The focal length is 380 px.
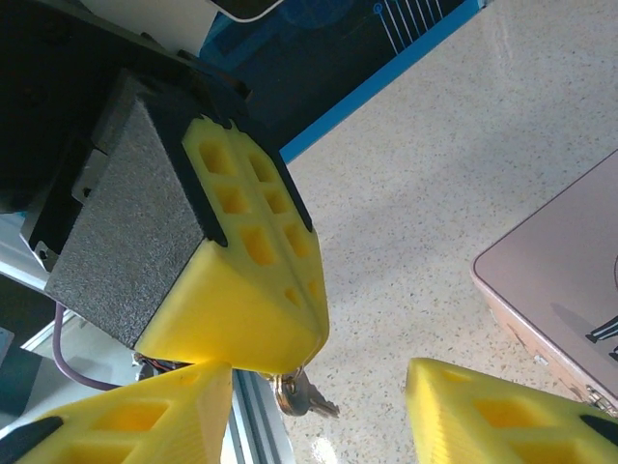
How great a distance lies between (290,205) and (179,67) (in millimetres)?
48

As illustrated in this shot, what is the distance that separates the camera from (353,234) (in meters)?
0.508

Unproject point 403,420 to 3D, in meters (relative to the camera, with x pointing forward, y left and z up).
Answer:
(0.338, -0.084, -0.166)

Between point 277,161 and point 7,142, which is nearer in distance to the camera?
point 7,142

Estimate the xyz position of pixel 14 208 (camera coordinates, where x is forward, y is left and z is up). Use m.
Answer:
(0.103, 0.082, 0.008)

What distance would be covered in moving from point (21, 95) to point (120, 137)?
2.3 centimetres

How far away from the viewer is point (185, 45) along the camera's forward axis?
0.116m

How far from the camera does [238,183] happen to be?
0.300 ft

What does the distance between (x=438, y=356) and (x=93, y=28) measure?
14.17 inches

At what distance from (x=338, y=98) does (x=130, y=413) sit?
75.8 cm

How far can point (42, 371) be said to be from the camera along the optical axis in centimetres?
72.7

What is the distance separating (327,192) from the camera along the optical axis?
0.590 meters

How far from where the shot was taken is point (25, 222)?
0.104 meters

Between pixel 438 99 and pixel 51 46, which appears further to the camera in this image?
pixel 438 99

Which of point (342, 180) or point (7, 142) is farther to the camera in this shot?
point (342, 180)

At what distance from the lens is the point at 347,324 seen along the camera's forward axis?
430mm

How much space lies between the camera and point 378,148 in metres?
0.591
